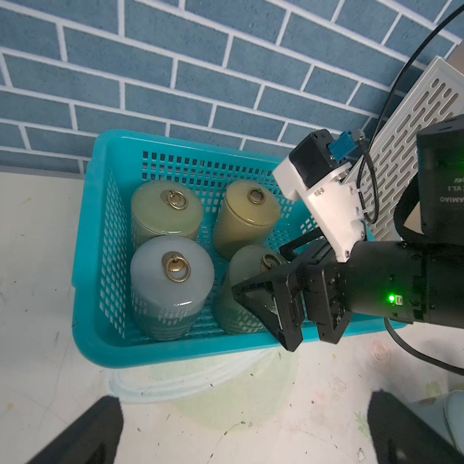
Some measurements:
Could you work out the full three-part move from my fingertips to the teal basket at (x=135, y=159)?
a. left by 140 millimeters; down by 34 millimeters; forward by 283 millimeters
b. left by 140 millimeters; up by 34 millimeters; forward by 283 millimeters
c. right by 140 millimeters; up by 34 millimeters; forward by 283 millimeters
d. right by 140 millimeters; down by 34 millimeters; forward by 283 millimeters
b
